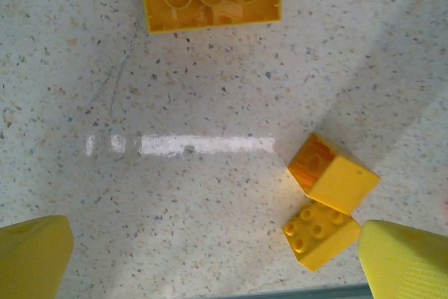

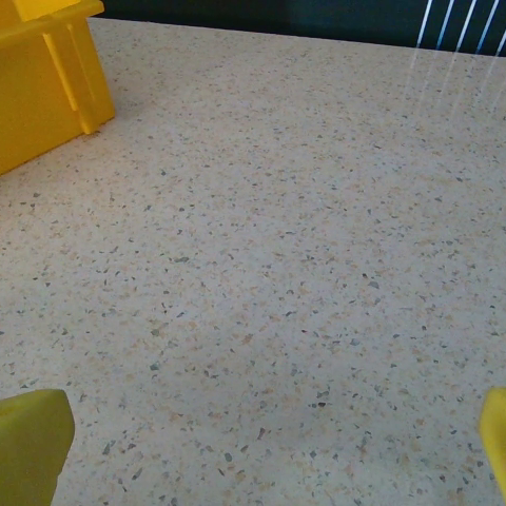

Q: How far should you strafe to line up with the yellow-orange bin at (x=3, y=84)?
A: Approximately 0.151 metres left.
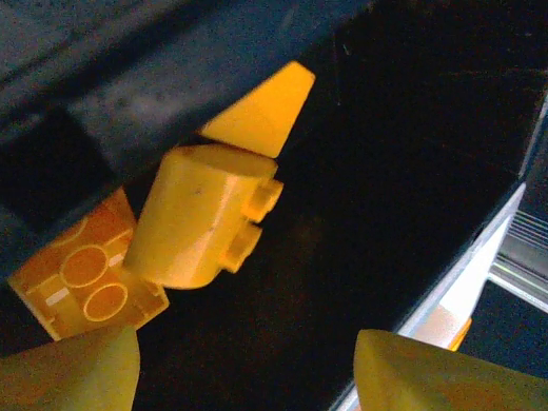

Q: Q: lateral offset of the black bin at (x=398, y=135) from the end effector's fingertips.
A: Estimate: 0.061 metres right.
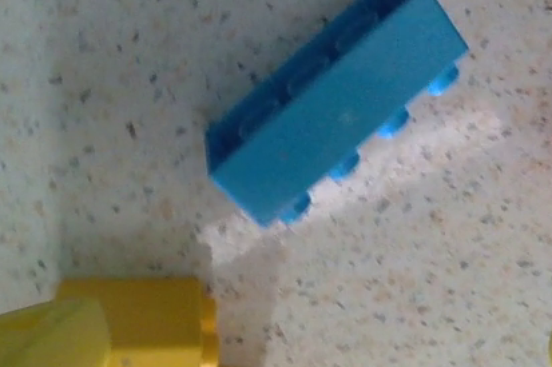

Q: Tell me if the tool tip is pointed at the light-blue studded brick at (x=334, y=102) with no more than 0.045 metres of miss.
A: yes
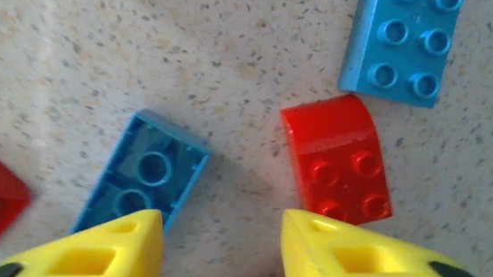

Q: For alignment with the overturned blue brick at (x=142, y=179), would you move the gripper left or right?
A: I'd say left.
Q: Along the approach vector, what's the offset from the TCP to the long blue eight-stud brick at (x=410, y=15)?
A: Approximately 0.059 metres.
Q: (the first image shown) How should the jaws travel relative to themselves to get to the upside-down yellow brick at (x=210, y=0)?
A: About 0.003 metres left, 0.065 metres up and 0.079 metres forward.
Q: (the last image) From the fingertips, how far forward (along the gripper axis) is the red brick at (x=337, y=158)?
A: The red brick at (x=337, y=158): 0.038 metres.
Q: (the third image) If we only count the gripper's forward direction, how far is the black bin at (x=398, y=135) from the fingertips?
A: Around 0.092 metres forward.
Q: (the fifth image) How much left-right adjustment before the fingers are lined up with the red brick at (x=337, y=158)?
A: That's 0.044 metres right.
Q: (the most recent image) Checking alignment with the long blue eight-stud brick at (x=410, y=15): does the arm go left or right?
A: From what I can see, right.
